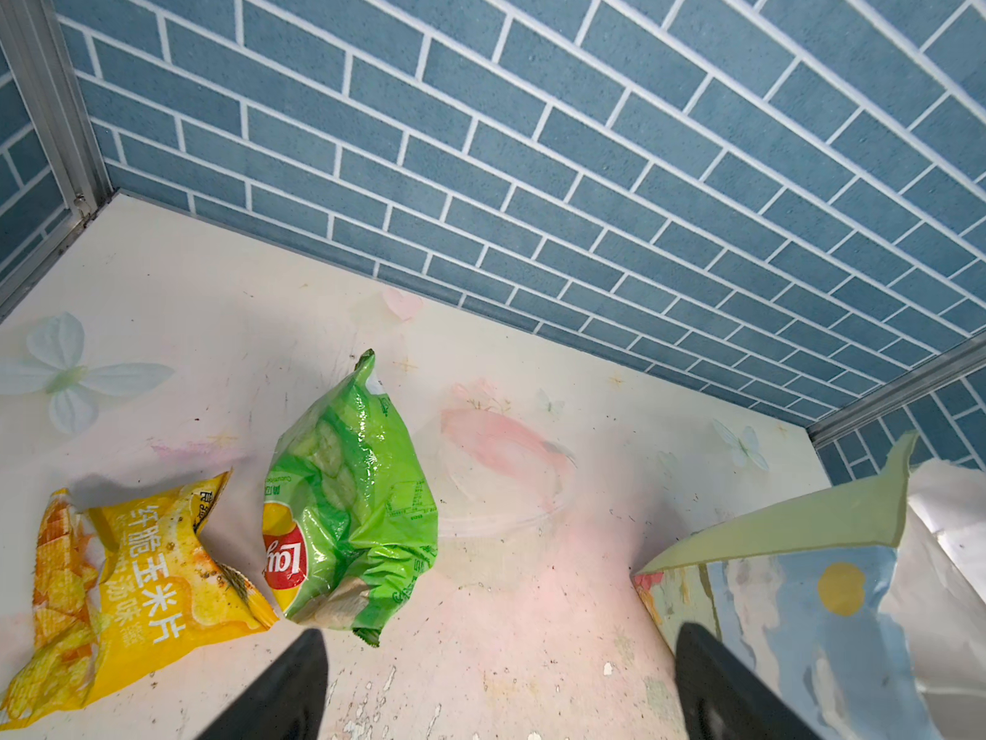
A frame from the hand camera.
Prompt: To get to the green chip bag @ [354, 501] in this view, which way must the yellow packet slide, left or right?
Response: right

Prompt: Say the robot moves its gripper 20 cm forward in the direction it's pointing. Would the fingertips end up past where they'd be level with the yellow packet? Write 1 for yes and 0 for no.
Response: 1

